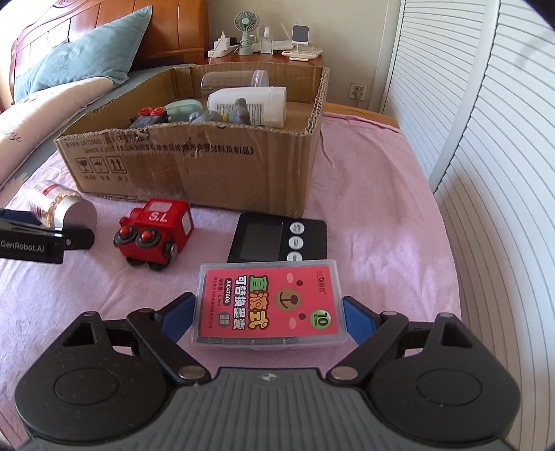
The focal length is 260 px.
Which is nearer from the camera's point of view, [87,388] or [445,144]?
[87,388]

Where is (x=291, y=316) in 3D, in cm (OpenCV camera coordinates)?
(1.2, 4.0, 12.7)

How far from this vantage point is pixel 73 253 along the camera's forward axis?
0.617 ft

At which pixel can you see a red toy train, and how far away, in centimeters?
[154, 234], 16.6 centimeters

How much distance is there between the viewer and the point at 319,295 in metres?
0.13

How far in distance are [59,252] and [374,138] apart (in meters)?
0.36

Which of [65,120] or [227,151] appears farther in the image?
[65,120]

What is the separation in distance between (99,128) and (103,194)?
9.0 cm

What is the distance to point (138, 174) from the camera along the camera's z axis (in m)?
0.20

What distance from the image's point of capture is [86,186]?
8.87 inches

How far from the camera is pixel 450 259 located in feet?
0.61

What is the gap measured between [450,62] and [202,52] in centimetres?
93.7

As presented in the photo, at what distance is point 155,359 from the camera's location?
0.199 ft

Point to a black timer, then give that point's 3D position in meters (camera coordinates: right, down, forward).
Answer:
[278,239], at (0.007, 0.001, 0.189)

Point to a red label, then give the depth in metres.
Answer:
[269, 307], 0.130 metres

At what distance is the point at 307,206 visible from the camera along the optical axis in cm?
22.1

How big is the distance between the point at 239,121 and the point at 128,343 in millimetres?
202

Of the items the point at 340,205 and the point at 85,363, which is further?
the point at 340,205

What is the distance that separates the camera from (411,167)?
272 millimetres

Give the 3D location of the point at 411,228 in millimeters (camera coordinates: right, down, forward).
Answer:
(125, -9, 202)
